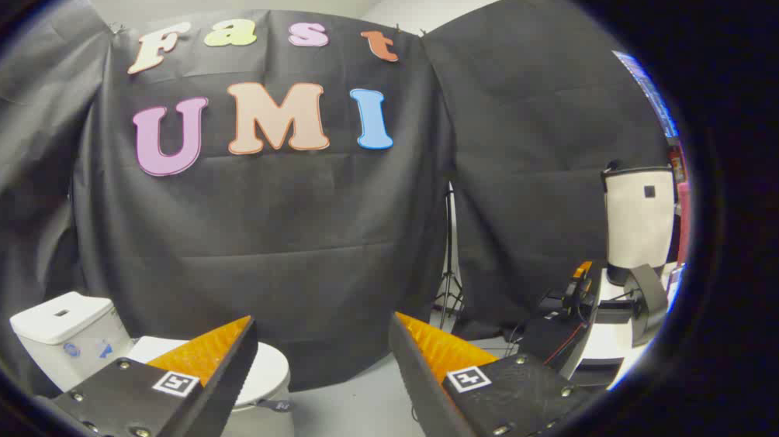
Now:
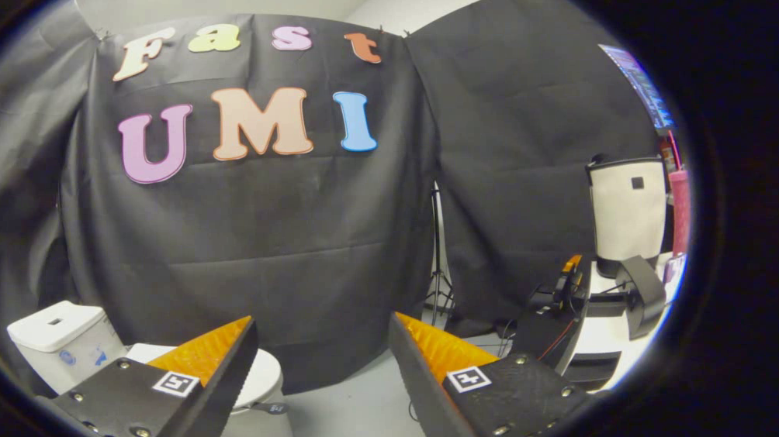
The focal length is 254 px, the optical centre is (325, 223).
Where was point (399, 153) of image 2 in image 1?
[415, 153]
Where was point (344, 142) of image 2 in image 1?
[360, 140]
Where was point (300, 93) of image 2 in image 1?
[317, 89]
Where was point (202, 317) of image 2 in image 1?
[210, 311]
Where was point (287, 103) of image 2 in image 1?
[303, 98]
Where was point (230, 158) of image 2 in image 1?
[246, 152]
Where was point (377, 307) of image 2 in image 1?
[386, 307]
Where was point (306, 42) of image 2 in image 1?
[323, 38]
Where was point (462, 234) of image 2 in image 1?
[474, 236]
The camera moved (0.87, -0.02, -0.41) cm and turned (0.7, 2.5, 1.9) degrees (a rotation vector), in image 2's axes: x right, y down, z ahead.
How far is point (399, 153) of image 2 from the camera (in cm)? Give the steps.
Match in image 1: (415, 153)
Lens distortion: too large to triangulate
Depth ~ 97.1 cm
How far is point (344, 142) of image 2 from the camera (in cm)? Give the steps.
Match in image 1: (360, 140)
Lens distortion: too large to triangulate
Depth ~ 92.5 cm
